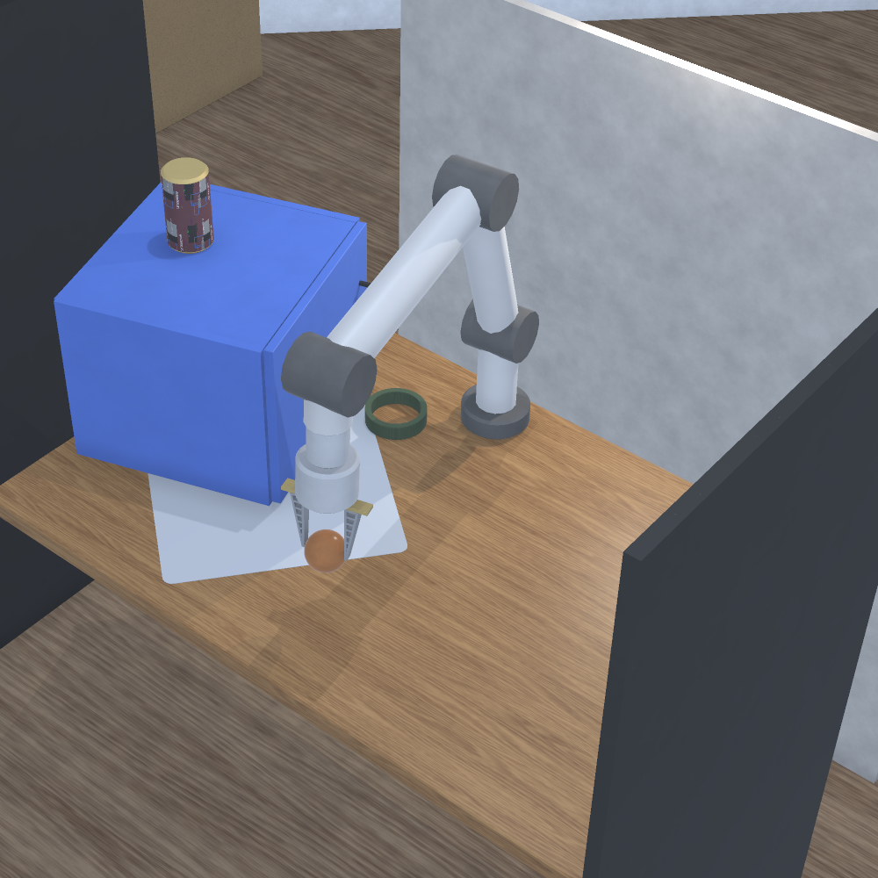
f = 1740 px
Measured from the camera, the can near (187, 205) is 2.40 m away.
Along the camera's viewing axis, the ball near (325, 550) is 2.24 m out.
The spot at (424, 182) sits 2.96 m from the camera.
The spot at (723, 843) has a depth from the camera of 2.34 m.
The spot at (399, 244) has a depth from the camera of 3.08 m.
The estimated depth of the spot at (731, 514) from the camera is 1.78 m.
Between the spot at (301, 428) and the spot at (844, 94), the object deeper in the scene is the spot at (844, 94).
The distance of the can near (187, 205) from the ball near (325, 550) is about 0.53 m.
